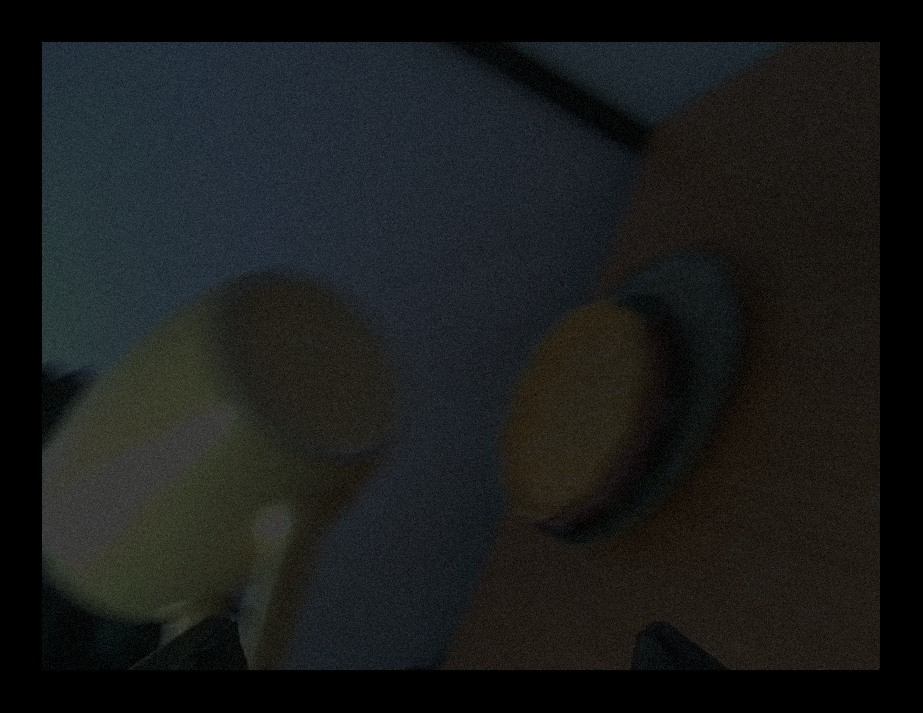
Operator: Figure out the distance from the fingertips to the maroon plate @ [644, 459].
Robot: It's 39 cm.
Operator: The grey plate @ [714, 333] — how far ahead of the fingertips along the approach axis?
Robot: About 38 cm, forward only.
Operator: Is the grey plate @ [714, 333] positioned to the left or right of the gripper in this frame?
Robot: Right!
